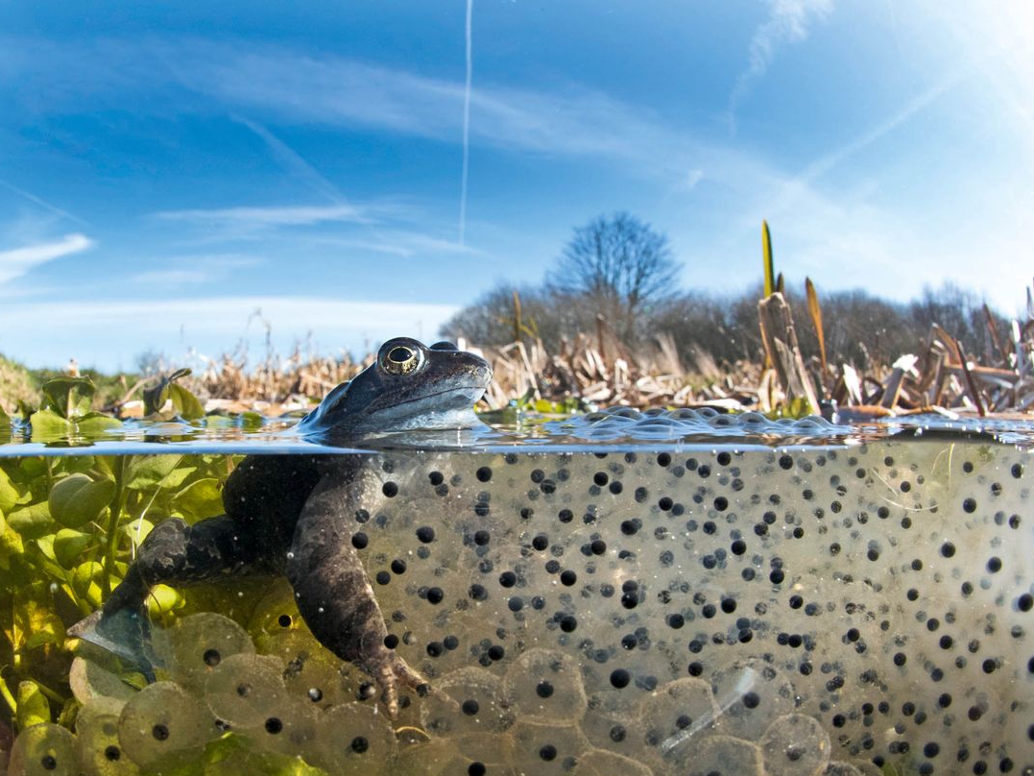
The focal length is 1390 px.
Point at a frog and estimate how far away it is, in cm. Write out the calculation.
Location: (309, 514)
Endpoints: (139, 668), (482, 359)
Size in the image = √((482 - 139)² + (668 - 359)²) = 462 px
Actual size ≈ 5.7 cm
Depth = focal length · actual size / size in the image = 1390 · 5.7 / 462 = 17.1 cm
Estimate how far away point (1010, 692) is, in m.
0.176
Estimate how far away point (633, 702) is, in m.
0.162
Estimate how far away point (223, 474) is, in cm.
17.3
